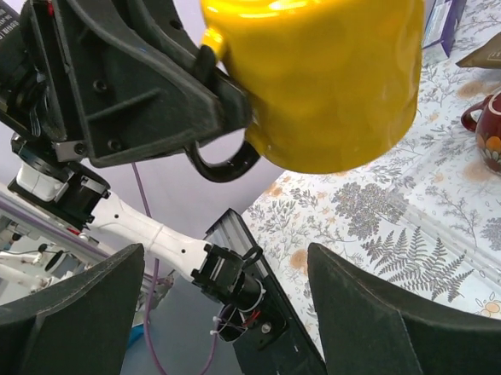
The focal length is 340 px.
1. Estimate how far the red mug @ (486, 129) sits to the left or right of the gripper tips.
12.7 in right
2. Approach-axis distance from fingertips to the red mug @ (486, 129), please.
10.2 in
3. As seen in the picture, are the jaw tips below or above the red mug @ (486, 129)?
below
